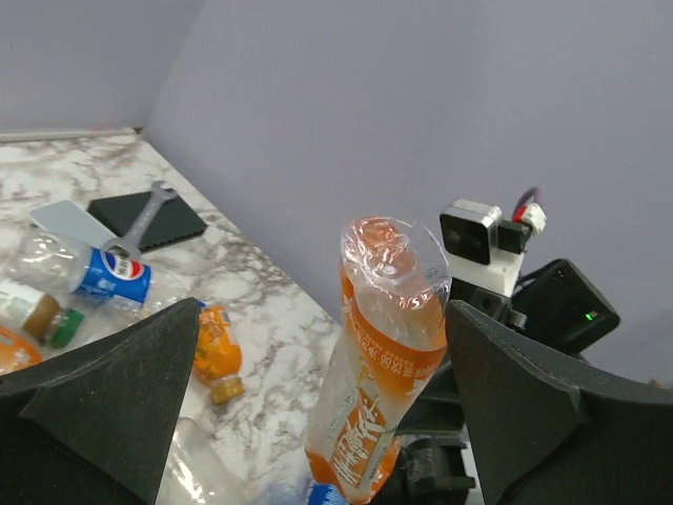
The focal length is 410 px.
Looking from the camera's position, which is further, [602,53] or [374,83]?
[374,83]

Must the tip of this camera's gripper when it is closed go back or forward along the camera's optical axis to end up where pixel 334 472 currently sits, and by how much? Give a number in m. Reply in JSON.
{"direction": "forward", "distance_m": 0.082}

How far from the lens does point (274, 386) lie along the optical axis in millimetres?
601

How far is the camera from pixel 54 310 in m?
0.427

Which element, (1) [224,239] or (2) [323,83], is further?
(1) [224,239]

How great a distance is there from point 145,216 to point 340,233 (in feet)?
1.116

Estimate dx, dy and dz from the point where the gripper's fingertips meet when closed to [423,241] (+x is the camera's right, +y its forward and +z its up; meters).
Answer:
(0.042, 0.025, 0.026)

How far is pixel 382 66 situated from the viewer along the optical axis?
0.671m

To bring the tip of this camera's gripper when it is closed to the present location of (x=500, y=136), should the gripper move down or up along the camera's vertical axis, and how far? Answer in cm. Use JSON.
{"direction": "up", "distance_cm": 20.9}

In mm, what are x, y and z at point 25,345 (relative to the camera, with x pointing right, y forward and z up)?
(-280, 363, -78)

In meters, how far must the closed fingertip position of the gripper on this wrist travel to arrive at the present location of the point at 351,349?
0.042

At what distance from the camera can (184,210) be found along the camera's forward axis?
2.331 ft

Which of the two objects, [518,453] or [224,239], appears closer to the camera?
[518,453]

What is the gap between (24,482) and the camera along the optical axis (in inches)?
2.69

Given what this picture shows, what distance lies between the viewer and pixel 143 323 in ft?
0.386

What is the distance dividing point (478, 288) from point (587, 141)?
457 mm

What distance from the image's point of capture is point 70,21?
574 mm

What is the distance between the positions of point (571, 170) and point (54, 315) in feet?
2.321

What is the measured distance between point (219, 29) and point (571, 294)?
0.734 metres

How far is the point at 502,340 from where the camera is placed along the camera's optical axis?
10.3 cm

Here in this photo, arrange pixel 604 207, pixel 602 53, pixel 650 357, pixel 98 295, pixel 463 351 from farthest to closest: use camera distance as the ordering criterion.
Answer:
pixel 650 357 → pixel 604 207 → pixel 602 53 → pixel 98 295 → pixel 463 351

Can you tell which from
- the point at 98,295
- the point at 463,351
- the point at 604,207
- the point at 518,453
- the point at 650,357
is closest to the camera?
the point at 518,453

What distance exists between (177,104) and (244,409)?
0.616 meters

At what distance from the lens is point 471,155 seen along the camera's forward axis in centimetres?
66.7

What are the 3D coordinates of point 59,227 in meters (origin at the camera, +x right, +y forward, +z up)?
(-0.367, 0.533, 0.039)

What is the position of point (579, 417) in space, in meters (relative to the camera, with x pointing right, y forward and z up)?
(0.039, 0.067, -0.026)

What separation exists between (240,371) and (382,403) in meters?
0.446
